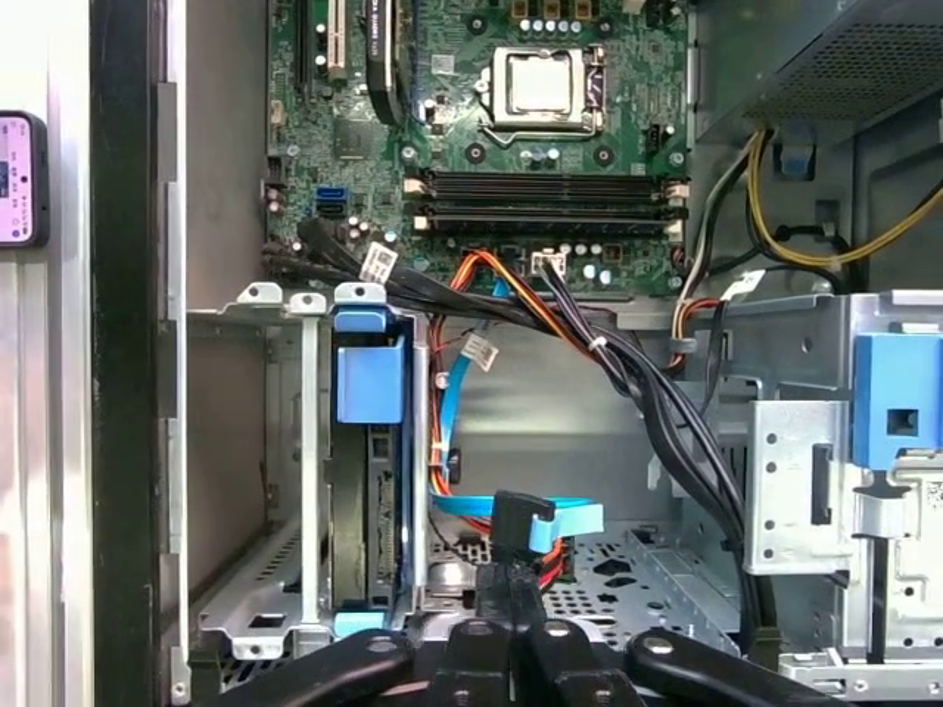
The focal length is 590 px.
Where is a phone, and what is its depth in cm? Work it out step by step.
Pixel: (24, 161)
Opposite edges: (25, 114), (25, 246)
Size in the image = 246 - 114 = 132 px
Real size ≈ 7.7 cm
Depth = focal length * real size / size in the image = 590 * 7.7 / 132 = 34.4 cm
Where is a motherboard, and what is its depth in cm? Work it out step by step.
Pixel: (516, 128)
Opposite edges: (268, 148), (685, 148)
Size in the image = 685 - 268 = 417 px
Real size ≈ 24.4 cm
Depth = focal length * real size / size in the image = 590 * 24.4 / 417 = 34.5 cm
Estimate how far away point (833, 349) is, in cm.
21.0
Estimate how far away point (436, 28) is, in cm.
33.8
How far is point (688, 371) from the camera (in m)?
0.324
